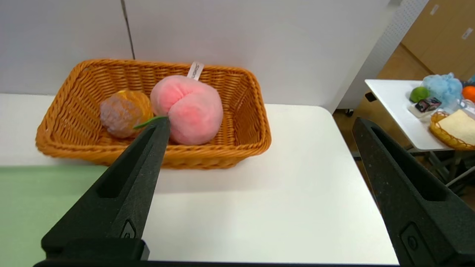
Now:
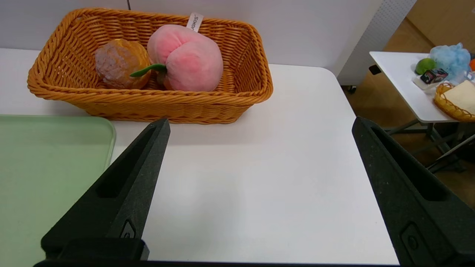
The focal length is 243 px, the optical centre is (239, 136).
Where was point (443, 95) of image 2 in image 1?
[438, 124]
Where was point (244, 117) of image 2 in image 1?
[243, 162]
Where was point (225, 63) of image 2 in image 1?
[224, 106]
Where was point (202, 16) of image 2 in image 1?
[203, 65]
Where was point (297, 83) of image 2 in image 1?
[294, 123]
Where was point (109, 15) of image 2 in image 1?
[114, 65]
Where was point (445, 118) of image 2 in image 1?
[441, 146]
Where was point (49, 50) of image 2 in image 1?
[58, 106]
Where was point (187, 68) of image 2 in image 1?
[188, 120]
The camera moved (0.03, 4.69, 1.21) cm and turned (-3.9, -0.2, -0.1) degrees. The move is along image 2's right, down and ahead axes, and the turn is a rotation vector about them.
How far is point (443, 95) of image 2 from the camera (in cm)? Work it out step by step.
Same point in image 1: (438, 124)
Lens distortion: small
With the camera's turn undone = (438, 124) rotated by (3.9, 0.2, 0.1) degrees = (441, 108)
Parallax in y = 108 − 95 = 13 px
Pixels from centre = 108 − 136 = -28 px
Depth = (focal length × move down − pixels from centre × move ahead) / parallax = (243 × 4.69 − (-28) × 1.21) / 13 = (1139.67 − (-33.88)) / 13 = 1173.55 / 13 = 90.3 cm
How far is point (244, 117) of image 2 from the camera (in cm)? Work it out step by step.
Same point in image 1: (243, 162)
Lens distortion: small
With the camera's turn undone = (243, 162) rotated by (3.9, 0.2, 0.1) degrees = (244, 145)
Parallax in y = 145 − 117 = 28 px
Pixels from centre = 145 − 136 = 9 px
Depth = (focal length × move down − pixels from centre × move ahead) / parallax = (243 × 4.69 − 9 × 1.21) / 28 = (1139.67 − 10.89) / 28 = 1128.78 / 28 = 40.3 cm
